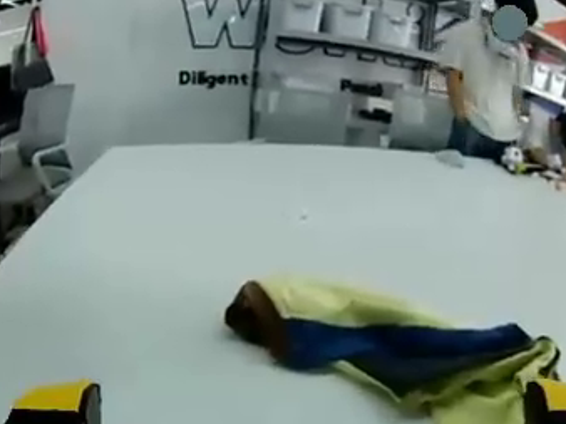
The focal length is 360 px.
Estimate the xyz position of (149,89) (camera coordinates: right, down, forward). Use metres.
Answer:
(-1.016, -0.927, 2.454)

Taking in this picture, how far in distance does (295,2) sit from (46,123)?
1666mm

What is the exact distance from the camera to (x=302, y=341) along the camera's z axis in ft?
0.950

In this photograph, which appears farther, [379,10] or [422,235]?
[379,10]

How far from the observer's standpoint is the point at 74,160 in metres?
2.442

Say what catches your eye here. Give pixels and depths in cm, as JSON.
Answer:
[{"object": "person", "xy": [488, 64], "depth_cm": 120.1}, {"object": "white table", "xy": [220, 232], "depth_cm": 53.1}]

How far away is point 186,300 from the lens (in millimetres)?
371

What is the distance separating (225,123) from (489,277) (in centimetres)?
251.1

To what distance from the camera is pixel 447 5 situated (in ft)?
8.224

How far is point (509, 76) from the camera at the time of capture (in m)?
1.210

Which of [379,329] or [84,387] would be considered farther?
[379,329]

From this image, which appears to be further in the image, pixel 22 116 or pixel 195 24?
pixel 195 24

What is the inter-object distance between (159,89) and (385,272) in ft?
8.231

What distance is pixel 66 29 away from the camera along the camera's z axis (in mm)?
2026

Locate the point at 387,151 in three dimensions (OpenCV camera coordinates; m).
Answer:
(0.361, -0.213, 1.189)

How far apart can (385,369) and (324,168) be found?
0.693 m

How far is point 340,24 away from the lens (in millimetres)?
2071

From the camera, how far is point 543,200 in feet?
2.799
